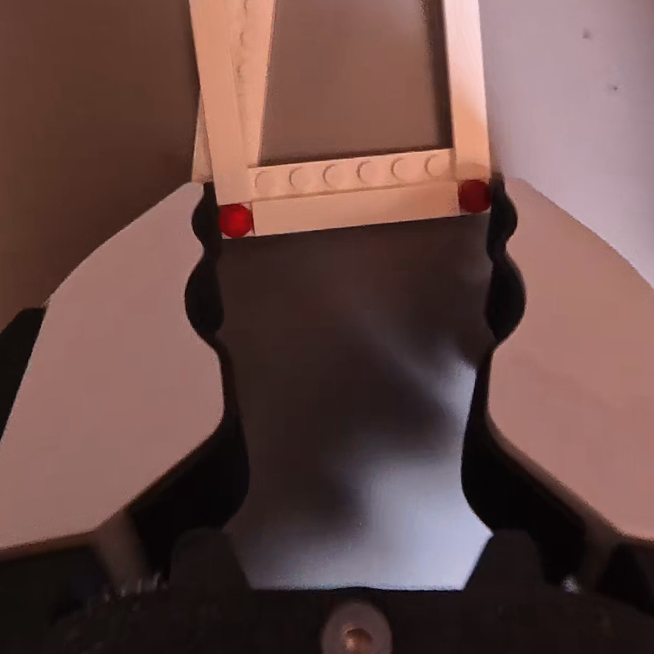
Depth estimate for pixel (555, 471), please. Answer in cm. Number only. 7.0
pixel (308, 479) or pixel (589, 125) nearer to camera pixel (589, 125)
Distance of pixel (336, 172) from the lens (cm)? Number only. 13.8
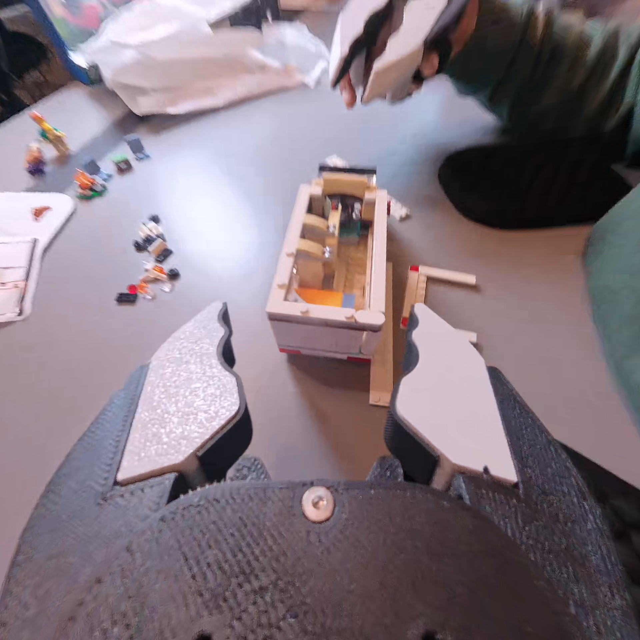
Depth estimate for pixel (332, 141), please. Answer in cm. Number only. 35.6
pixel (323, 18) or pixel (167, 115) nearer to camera pixel (167, 115)
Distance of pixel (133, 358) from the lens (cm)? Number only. 20.4
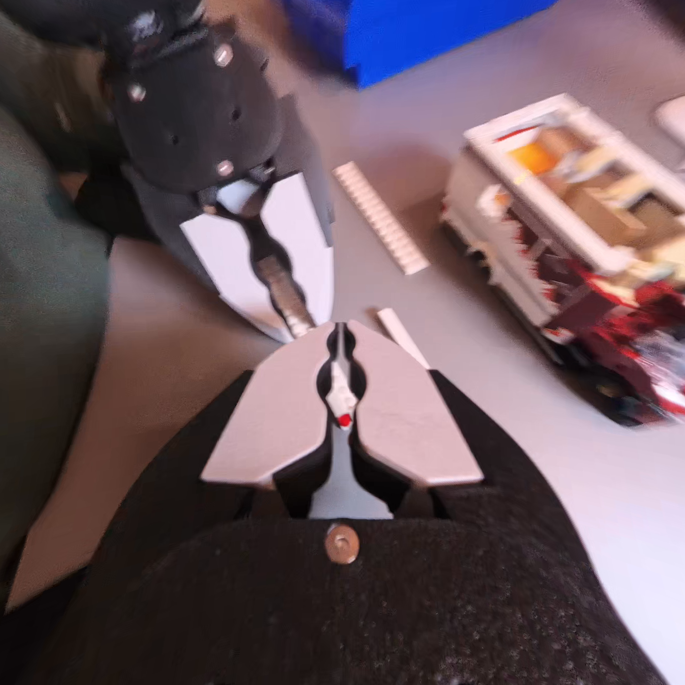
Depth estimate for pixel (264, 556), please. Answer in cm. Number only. 4.8
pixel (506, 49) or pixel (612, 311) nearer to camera pixel (612, 311)
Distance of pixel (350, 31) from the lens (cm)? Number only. 24.9
